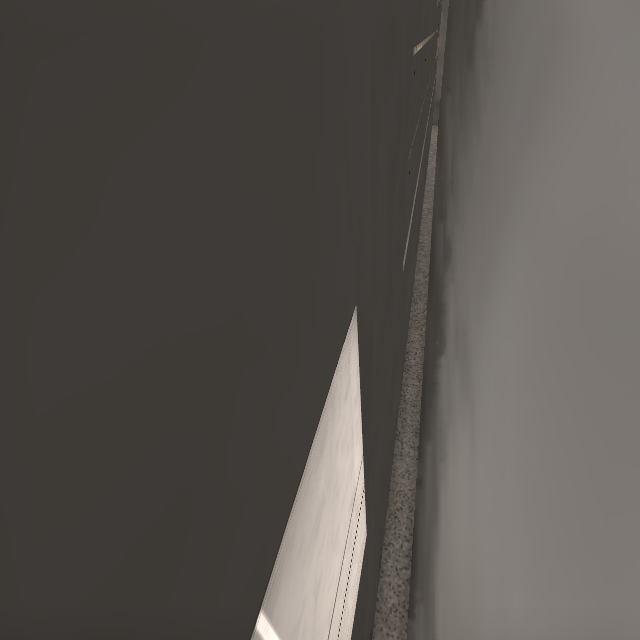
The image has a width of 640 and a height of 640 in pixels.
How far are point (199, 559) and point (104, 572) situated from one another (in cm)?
5.0

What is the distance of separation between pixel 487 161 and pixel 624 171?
283 mm

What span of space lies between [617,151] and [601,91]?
1.15 inches

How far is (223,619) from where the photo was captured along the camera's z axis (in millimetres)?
157

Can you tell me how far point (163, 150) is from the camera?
0.099 metres

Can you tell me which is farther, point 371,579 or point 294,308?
point 371,579

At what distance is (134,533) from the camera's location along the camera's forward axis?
0.100 meters

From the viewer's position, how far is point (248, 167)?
0.477ft

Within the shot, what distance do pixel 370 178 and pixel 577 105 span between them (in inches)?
12.53

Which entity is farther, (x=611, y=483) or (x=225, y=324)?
(x=225, y=324)

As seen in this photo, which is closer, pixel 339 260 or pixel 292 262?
pixel 292 262

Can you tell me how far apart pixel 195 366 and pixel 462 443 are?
313 millimetres

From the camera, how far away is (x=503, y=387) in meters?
0.212

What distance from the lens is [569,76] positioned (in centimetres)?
14.7

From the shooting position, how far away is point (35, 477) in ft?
0.236

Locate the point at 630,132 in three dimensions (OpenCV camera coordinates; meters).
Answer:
(0.083, -0.050, 0.098)

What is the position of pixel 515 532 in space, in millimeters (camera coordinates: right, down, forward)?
(89, 97, 167)

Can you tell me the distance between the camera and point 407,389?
2.237m

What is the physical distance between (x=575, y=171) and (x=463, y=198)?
0.467 metres

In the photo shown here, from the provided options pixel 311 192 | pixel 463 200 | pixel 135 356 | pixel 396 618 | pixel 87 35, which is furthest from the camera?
pixel 396 618

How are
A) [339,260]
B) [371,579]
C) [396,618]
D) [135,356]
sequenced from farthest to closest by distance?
1. [396,618]
2. [371,579]
3. [339,260]
4. [135,356]

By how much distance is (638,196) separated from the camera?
0.091 metres

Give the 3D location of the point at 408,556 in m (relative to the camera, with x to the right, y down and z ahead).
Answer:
(0.369, 0.985, 1.529)
